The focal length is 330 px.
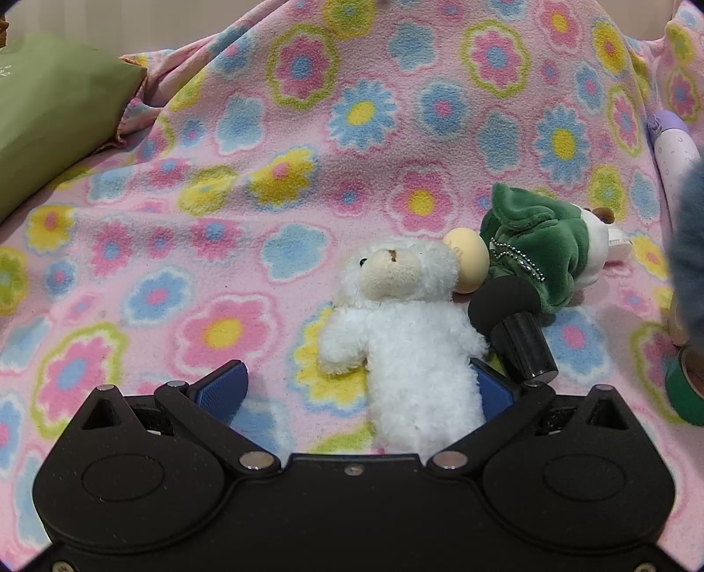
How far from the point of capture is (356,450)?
11.5 centimetres

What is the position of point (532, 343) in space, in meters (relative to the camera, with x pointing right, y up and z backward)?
(0.076, -0.025, -0.125)

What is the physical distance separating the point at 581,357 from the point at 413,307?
102mm

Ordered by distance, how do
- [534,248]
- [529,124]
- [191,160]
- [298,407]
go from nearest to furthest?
[298,407]
[534,248]
[529,124]
[191,160]

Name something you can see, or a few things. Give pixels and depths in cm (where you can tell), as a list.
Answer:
- black foam-tipped microphone (515, 326): 13.3 cm
- white plush lamb (409, 339): 12.5 cm
- beige ball (469, 264): 16.9 cm
- green tape roll (684, 387)
- flowered pink blanket (176, 247): 21.3 cm
- green plush toy (541, 247): 15.4 cm

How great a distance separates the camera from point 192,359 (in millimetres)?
149

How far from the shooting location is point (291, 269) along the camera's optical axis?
0.213m

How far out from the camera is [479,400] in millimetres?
108

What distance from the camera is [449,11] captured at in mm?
214

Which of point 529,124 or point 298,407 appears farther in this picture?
point 529,124

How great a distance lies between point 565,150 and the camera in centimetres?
23.9

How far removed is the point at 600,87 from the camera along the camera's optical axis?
0.216 metres

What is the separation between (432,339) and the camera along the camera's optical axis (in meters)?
0.126

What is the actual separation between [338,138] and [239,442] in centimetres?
24.2

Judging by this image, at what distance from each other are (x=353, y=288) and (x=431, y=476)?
0.309 feet

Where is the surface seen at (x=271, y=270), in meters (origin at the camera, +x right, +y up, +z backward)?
(-0.056, 0.011, -0.212)

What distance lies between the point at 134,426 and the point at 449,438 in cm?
9.5

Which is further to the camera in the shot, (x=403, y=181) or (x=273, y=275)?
(x=403, y=181)
